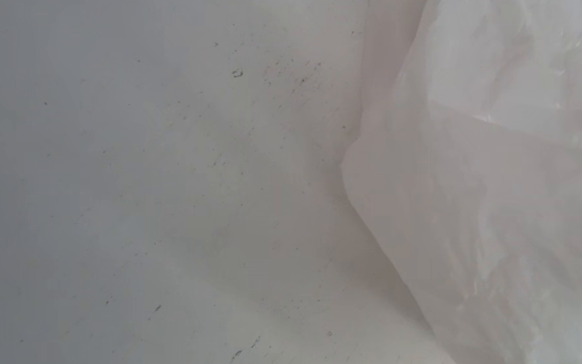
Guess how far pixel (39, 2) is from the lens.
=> 20.3 centimeters
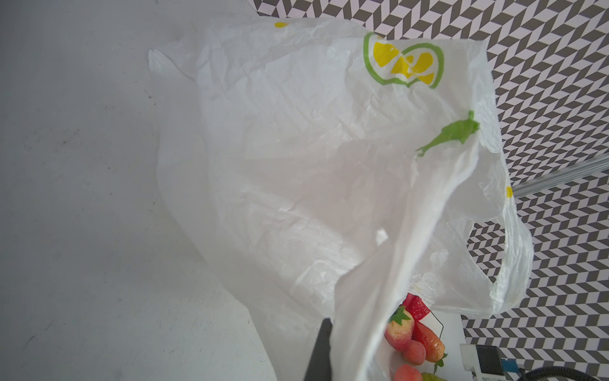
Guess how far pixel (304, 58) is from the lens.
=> 14.7 centimeters
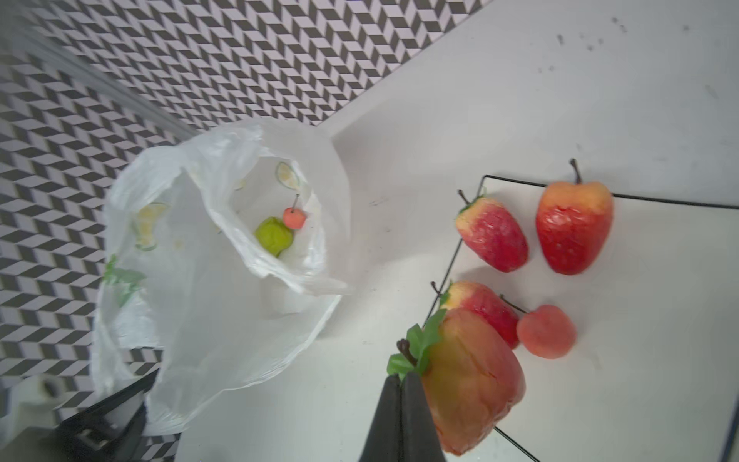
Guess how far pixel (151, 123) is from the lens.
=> 64.3 centimeters
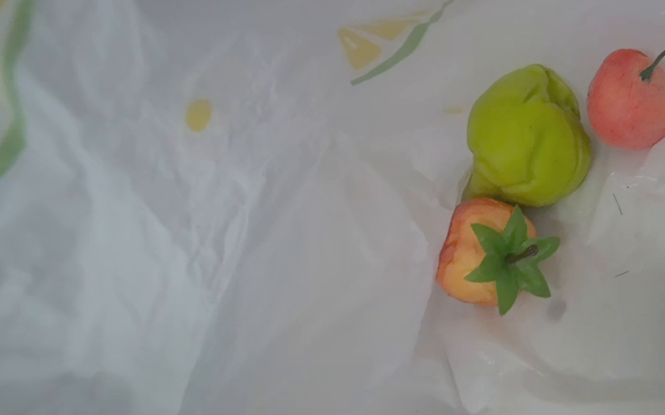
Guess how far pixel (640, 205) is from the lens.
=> 18.6 centimeters
